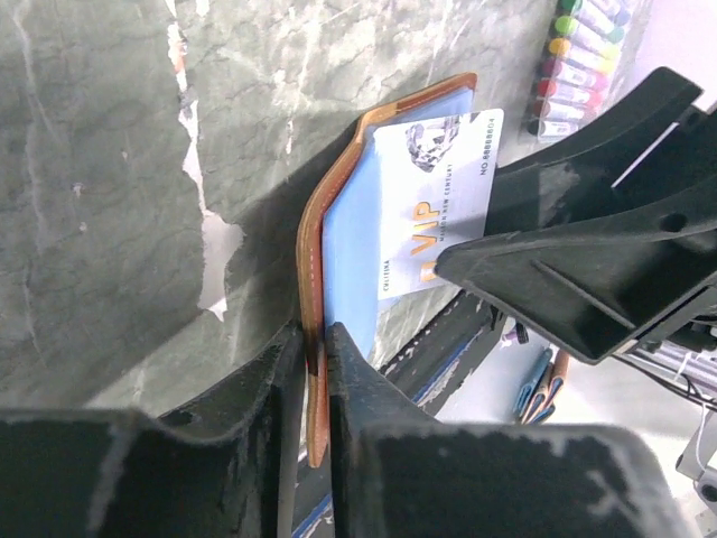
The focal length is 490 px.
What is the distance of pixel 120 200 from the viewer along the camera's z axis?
114 millimetres

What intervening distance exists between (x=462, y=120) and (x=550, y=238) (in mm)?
56

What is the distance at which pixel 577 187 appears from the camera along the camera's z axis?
0.22 m

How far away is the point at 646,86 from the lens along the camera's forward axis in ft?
0.69

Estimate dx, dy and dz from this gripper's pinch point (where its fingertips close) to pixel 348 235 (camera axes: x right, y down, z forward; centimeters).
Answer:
(1.0, -2.9, 1.0)

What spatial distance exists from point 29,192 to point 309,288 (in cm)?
7.5

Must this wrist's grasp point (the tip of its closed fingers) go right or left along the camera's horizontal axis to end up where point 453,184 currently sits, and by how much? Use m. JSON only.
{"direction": "right", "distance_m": 0.052}

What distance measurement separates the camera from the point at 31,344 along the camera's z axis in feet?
0.36

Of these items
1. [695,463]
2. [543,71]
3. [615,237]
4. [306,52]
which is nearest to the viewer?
[306,52]

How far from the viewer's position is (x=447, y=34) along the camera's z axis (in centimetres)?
20.9

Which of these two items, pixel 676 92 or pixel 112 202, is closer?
pixel 112 202

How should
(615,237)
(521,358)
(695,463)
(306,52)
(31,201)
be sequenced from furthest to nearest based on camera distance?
1. (695,463)
2. (521,358)
3. (615,237)
4. (306,52)
5. (31,201)

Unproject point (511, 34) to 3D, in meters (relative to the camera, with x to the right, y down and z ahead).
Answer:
(0.081, -0.125, 0.261)

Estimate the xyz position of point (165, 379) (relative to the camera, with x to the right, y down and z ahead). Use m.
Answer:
(-0.061, 0.035, 0.148)

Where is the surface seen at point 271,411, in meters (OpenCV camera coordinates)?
(-0.015, 0.024, 0.082)

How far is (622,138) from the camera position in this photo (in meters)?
0.21

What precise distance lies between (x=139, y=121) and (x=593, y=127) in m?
0.19

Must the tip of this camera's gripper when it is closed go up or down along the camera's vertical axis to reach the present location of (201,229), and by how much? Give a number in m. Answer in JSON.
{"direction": "up", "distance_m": 0.030}

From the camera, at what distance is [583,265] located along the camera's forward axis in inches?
7.46

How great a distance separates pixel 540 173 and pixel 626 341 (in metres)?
0.08

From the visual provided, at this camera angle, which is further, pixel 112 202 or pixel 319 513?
pixel 319 513

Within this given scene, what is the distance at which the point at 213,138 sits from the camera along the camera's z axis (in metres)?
0.13

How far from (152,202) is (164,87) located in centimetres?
2.8

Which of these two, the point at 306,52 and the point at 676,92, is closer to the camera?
the point at 306,52

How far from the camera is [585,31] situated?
32.4 cm

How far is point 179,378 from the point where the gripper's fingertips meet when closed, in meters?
0.05

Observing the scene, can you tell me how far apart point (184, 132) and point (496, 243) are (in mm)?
117
